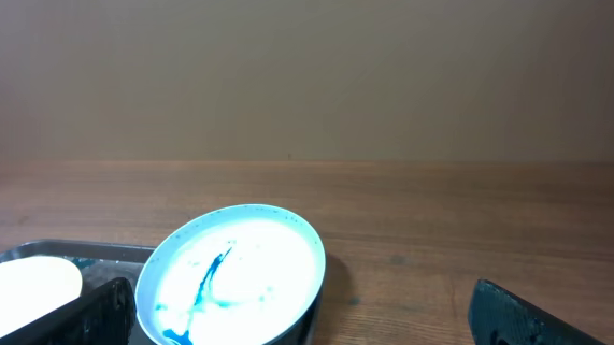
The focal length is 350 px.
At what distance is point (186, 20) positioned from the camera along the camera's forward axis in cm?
56.3

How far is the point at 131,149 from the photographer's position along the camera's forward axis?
69.8 cm

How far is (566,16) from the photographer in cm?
47.5

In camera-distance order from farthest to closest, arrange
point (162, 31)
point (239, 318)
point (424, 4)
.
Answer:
point (162, 31) > point (424, 4) > point (239, 318)

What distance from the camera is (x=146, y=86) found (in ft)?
2.061

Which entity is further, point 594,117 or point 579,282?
point 594,117

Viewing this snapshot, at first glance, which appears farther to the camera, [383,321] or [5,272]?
[5,272]

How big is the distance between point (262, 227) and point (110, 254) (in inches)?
7.42

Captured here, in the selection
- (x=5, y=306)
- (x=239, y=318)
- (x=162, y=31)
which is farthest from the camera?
(x=162, y=31)

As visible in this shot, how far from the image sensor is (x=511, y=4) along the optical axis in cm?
47.9

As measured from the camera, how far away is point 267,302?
32.2cm

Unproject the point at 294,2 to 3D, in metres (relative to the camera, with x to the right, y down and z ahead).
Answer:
(-0.020, -0.258, 0.523)

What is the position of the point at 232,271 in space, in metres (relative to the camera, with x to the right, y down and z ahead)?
(-0.076, 0.101, 0.357)

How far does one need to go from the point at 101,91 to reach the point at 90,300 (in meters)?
0.692

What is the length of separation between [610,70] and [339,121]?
39.5 cm

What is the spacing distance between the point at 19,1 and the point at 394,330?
2.561 feet

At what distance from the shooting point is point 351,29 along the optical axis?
1.732 ft

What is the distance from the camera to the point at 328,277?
14.43 inches

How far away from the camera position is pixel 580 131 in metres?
0.543

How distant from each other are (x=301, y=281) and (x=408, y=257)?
0.128 meters

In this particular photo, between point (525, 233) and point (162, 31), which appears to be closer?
point (525, 233)

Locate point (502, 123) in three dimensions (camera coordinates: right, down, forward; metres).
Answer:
(0.312, -0.079, 0.556)

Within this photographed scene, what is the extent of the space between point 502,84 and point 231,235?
45.4 centimetres
